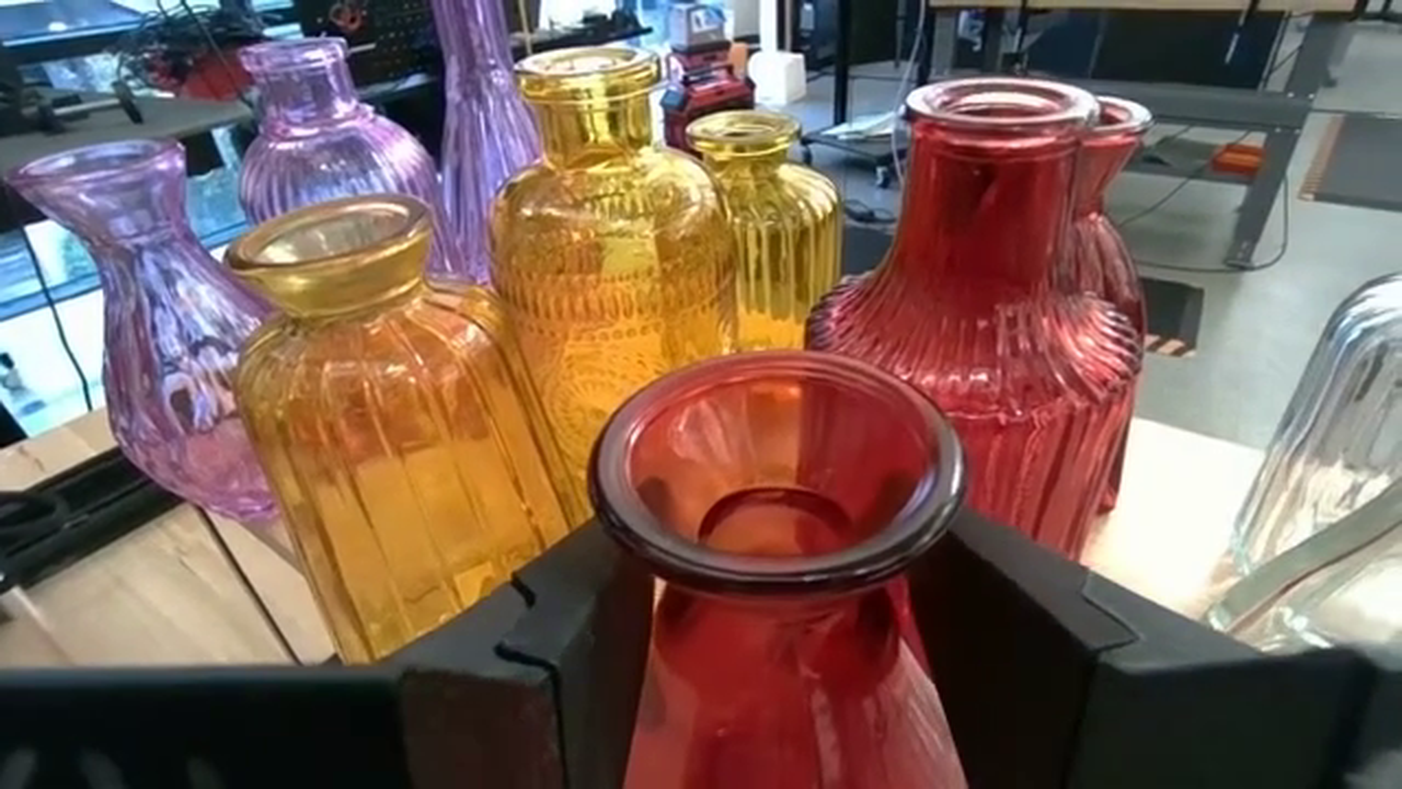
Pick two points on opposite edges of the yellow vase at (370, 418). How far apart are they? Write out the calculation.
True span ≈ 5.1 cm
Opposite edges: (265, 466), (517, 353)
Apparent span = √((517 − 265)² + (466 − 353)²) = 276 px
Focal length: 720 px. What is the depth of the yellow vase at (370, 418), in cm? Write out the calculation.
Distance = focal length × true span / apparent span = 720 × 5.1 / 276 = 13.3 cm
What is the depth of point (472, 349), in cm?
14.0
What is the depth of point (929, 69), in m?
2.917
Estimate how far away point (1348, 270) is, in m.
2.379
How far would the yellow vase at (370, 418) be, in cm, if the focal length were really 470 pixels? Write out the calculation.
Distance = focal length × true span / apparent span = 470 × 5.1 / 276 = 8.7 cm
